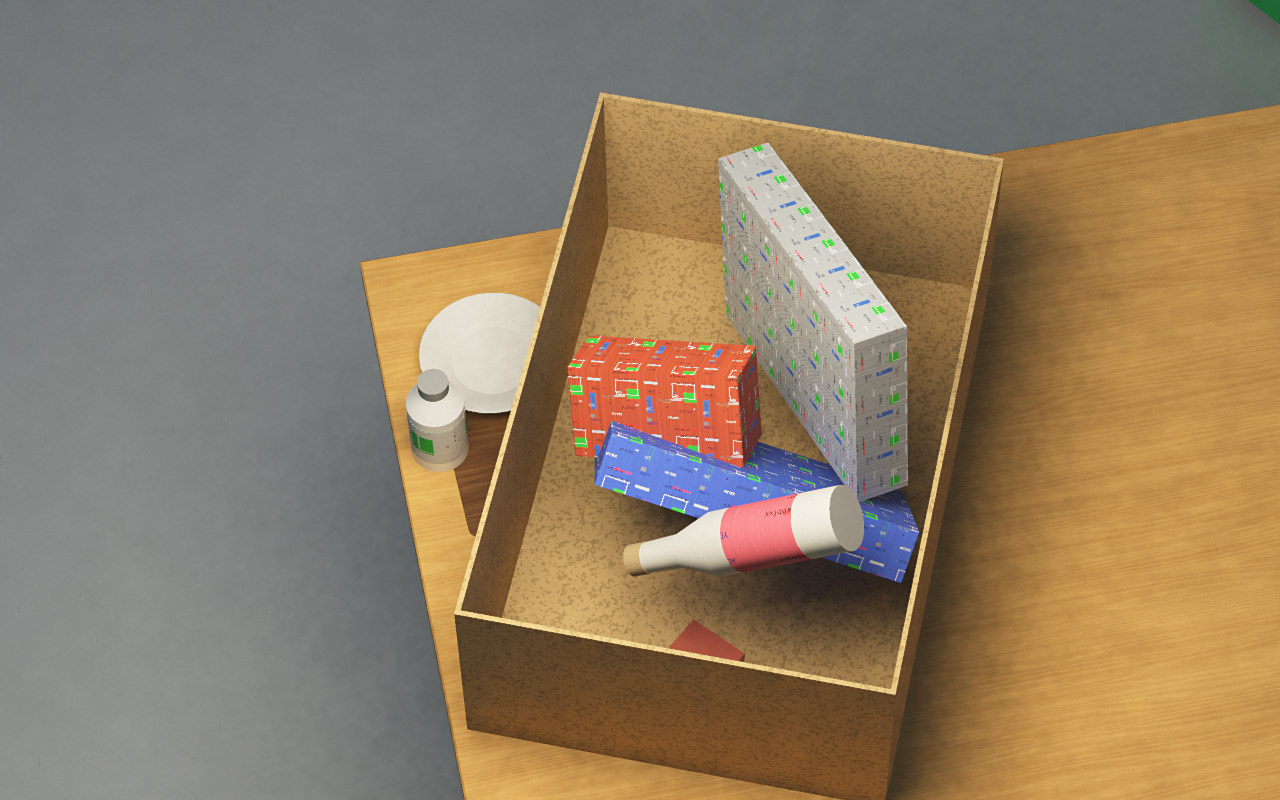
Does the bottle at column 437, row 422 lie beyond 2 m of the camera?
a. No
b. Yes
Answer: b
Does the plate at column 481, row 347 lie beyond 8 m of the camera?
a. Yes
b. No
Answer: b
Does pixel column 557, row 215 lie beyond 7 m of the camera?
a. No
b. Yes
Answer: a
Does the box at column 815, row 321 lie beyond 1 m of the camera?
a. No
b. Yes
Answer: b
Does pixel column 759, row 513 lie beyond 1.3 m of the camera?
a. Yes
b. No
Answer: a
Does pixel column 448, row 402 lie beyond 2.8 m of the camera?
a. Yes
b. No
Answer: a
